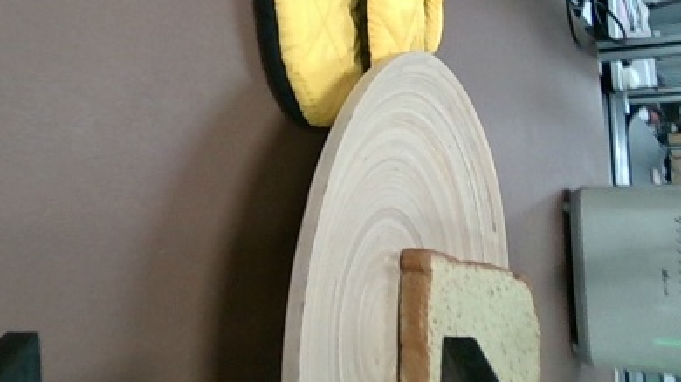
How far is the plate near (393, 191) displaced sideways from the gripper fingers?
I'd say 6.7 centimetres to the right.
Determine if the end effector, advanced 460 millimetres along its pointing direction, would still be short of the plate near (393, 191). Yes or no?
No
